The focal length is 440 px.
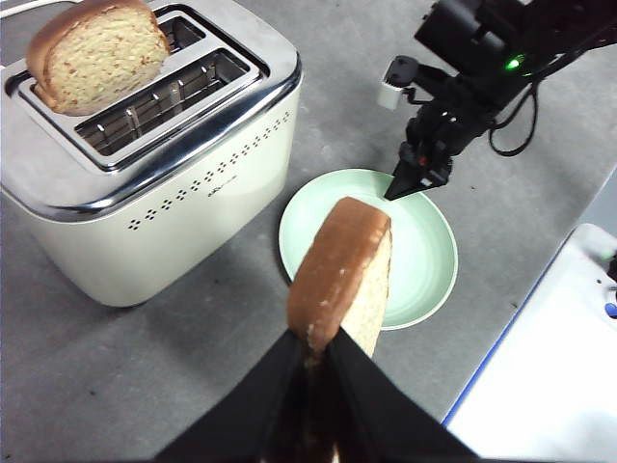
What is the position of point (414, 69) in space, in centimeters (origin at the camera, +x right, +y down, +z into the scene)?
(10.2, -16.9, 45.9)

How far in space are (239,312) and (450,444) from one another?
397 millimetres

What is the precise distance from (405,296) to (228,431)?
427mm

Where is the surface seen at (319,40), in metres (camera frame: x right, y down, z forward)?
(0.006, -0.302, 0.694)

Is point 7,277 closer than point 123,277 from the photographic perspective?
No

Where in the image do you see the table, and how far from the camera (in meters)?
(194, 367), 0.417 meters

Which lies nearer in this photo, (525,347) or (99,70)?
(99,70)

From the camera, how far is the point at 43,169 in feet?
0.95

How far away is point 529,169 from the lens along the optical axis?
61.9 centimetres

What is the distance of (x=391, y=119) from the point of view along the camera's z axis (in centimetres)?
63.0

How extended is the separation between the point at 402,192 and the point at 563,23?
0.23 m

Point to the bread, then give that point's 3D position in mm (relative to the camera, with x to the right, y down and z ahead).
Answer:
(346, 275), at (8, 12, 117)

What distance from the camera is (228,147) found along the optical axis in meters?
0.34

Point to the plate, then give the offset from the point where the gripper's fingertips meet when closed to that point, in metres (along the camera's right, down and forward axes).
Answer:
[424,255], offset (0.127, -0.002, 0.393)

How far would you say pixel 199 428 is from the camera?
2.94 inches

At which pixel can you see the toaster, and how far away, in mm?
(146, 203), 309 mm

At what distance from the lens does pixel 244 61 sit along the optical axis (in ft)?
1.21

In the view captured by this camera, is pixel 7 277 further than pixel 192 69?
Yes

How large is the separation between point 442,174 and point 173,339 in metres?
0.33

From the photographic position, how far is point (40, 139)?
29.9 centimetres

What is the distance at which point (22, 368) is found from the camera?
39.4 cm
